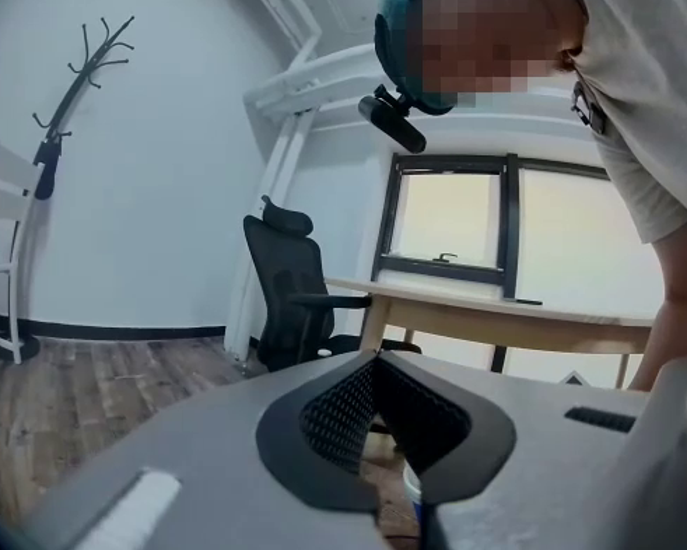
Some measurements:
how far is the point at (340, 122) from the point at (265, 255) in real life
about 54.8 in
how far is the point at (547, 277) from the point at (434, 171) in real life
about 44.1 in
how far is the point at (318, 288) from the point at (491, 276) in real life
about 42.2 in
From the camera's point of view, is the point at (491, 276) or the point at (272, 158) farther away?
the point at (272, 158)
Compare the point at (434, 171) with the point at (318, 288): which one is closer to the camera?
the point at (318, 288)
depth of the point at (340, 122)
about 60.1 in
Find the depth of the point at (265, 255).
about 34.5 in
